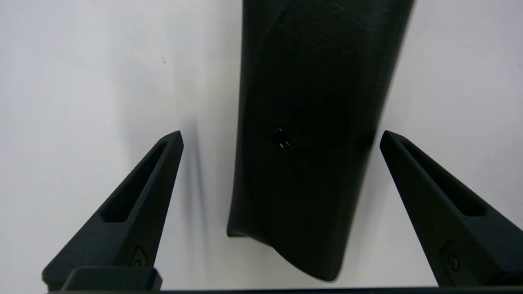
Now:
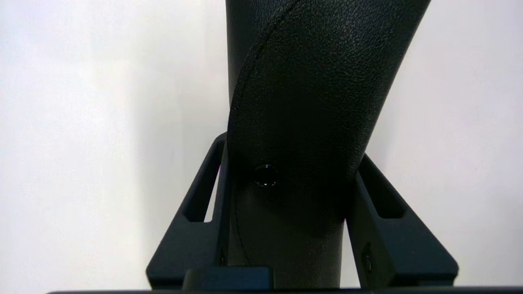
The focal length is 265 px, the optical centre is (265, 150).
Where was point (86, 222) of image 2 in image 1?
[74, 140]
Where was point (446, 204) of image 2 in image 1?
[485, 112]
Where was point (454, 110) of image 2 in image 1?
out of view
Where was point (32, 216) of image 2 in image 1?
[11, 133]
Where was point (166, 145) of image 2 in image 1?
[160, 38]
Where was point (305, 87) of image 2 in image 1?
moved
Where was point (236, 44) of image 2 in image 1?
on the gripper
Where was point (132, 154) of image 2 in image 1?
[121, 51]
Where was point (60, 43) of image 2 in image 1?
out of view
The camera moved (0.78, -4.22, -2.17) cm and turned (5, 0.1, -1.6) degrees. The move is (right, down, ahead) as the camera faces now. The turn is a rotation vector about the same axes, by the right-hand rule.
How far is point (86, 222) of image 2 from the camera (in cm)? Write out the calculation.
Match in image 1: (74, 140)
Lens distortion: small
Without the rotation = (74, 140) rotated by (-5, -0.1, 1.6) degrees = (73, 158)
Parallax in y = 158 - 222 = -64 px
Pixels from centre = 158 - 150 = 8 px
Depth = (focal length × move down - pixels from centre × move ahead) / parallax = (265 × (-4.22) - 8 × (-2.17)) / (-64) = (-1118.3 - (-17.36)) / (-64) = -1100.94 / (-64) = 17.2 cm
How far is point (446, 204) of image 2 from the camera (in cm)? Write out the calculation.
Match in image 1: (485, 112)
Lens distortion: small
Without the rotation = (485, 112) rotated by (-5, -0.1, 1.6) degrees = (483, 141)
Parallax in y = 141 - 204 = -63 px
Pixels from centre = 141 - 150 = -9 px
Depth = (focal length × move down - pixels from centre × move ahead) / parallax = (265 × (-4.22) - (-9) × (-2.17)) / (-63) = (-1118.3 - 19.53) / (-63) = -1137.83 / (-63) = 18.1 cm
